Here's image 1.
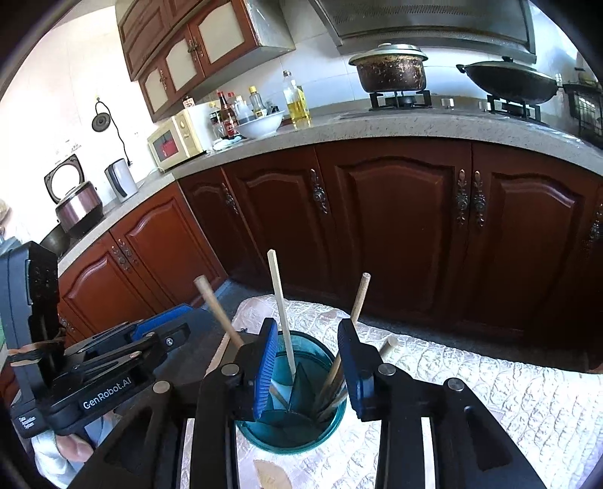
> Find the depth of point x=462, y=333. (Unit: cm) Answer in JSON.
{"answer_cm": 71.0}
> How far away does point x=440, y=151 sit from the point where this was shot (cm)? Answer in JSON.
{"answer_cm": 40.5}
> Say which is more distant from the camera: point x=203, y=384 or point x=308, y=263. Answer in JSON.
{"answer": "point x=308, y=263"}
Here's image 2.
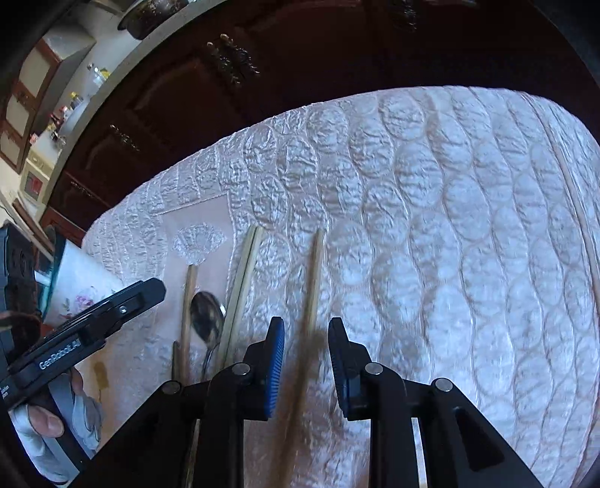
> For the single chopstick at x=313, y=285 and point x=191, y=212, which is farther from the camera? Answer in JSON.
{"answer": "point x=191, y=212"}
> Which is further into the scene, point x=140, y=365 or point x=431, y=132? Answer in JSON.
{"answer": "point x=140, y=365"}
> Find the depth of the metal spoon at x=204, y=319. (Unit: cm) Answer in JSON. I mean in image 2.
{"answer_cm": 16.1}
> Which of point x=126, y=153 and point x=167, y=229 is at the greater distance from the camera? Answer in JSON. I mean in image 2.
{"answer": "point x=126, y=153"}
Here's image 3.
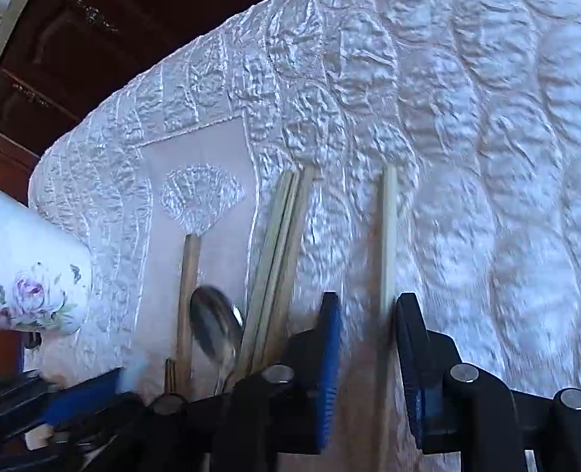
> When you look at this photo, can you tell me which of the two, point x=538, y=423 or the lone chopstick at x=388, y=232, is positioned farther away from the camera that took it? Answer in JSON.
{"answer": "lone chopstick at x=388, y=232"}
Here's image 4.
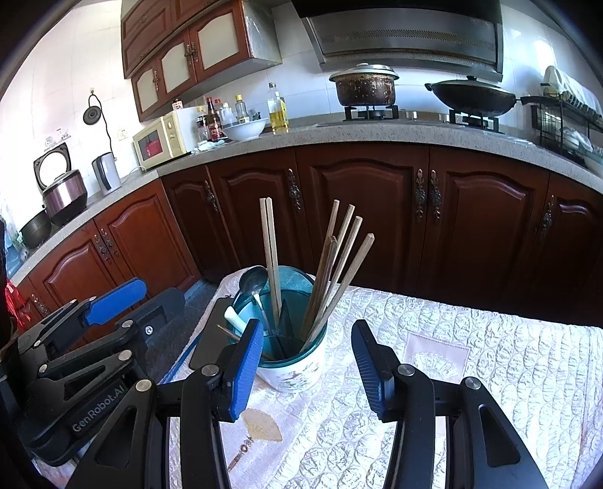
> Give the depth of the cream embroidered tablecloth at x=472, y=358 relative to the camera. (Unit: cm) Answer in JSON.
{"answer_cm": 25.5}
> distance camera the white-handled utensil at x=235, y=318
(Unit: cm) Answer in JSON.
{"answer_cm": 24.5}
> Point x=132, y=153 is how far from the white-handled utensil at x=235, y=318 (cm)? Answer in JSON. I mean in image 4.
{"answer_cm": 168.8}
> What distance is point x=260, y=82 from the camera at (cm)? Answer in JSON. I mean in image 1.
{"answer_cm": 97.6}
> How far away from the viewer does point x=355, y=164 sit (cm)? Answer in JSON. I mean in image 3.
{"answer_cm": 14.6}
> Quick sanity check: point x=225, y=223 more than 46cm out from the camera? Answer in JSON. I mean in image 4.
{"answer": true}
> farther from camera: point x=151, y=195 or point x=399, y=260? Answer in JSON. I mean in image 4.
{"answer": "point x=151, y=195"}
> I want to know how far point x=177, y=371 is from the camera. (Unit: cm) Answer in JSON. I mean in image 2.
{"answer_cm": 16.4}
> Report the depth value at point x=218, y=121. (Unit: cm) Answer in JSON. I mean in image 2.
{"answer_cm": 51.6}
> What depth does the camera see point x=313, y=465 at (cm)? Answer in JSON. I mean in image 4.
{"answer_cm": 20.6}
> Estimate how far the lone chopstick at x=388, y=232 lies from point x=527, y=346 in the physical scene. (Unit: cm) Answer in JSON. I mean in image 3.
{"answer_cm": 6.7}
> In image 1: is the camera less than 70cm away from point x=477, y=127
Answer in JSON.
{"answer": true}
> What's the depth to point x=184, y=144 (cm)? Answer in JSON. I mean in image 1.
{"answer_cm": 103.6}
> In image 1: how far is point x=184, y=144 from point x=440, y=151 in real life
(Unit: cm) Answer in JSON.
{"answer_cm": 122.9}
